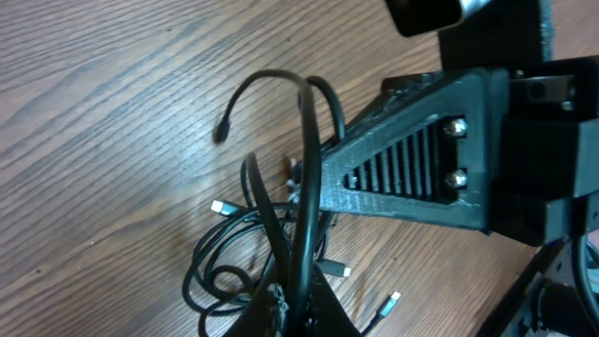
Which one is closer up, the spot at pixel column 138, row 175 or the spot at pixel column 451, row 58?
the spot at pixel column 451, row 58
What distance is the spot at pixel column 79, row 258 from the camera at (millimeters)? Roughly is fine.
231mm
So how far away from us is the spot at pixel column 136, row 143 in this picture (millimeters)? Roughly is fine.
252mm
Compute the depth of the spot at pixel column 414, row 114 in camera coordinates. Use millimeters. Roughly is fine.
113mm
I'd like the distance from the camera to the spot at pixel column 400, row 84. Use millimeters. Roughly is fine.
140mm
